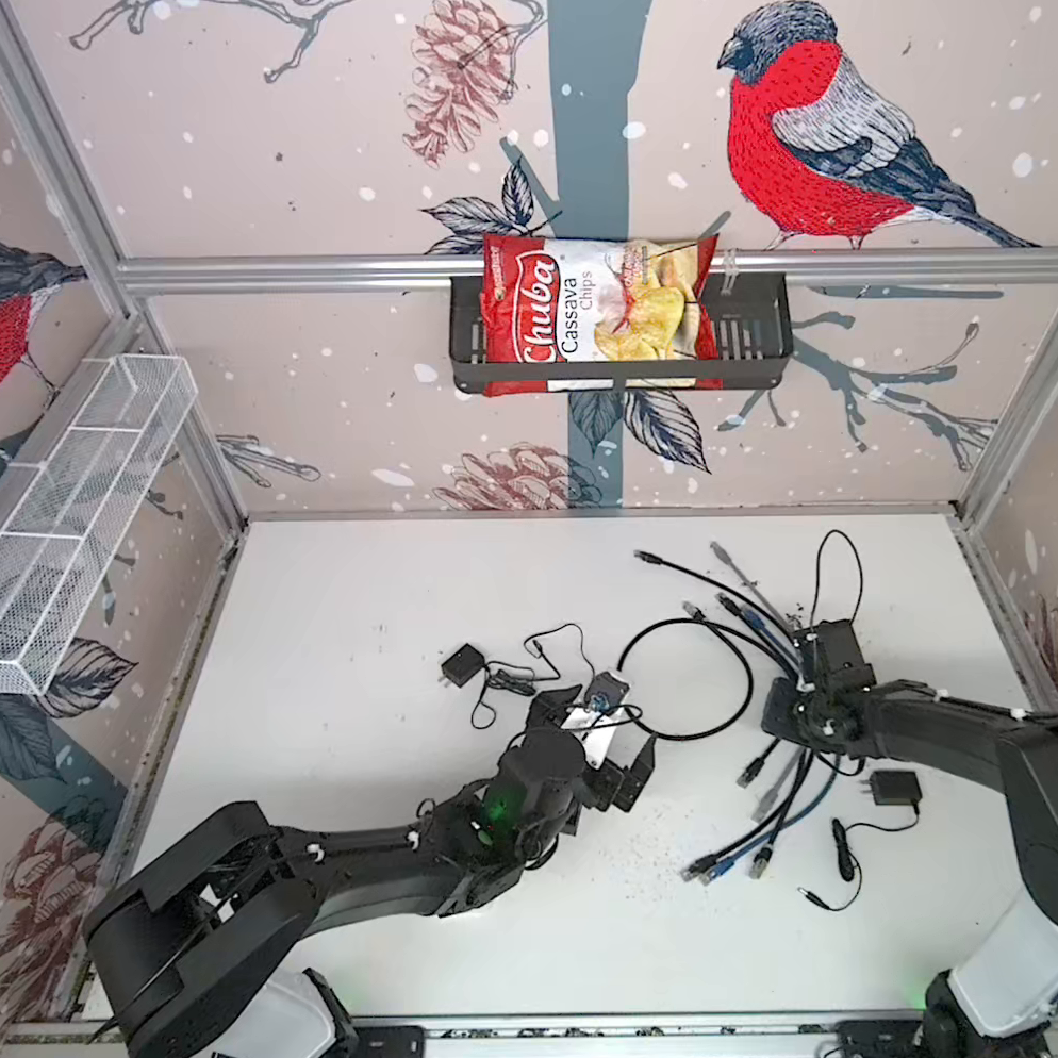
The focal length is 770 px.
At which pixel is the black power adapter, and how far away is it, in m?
(462, 664), 1.042 m
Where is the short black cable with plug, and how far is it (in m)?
(847, 863), 0.865 m
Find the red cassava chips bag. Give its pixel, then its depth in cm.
(545, 298), 90.9 cm
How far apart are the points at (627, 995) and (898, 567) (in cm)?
74.6
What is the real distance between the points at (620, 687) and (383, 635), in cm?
48.8
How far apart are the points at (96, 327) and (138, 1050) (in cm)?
85.8
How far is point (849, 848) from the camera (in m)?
0.884
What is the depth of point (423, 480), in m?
1.256
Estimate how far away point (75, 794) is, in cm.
89.1
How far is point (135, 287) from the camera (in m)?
0.959
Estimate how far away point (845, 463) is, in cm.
124.1
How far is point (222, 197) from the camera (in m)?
0.925
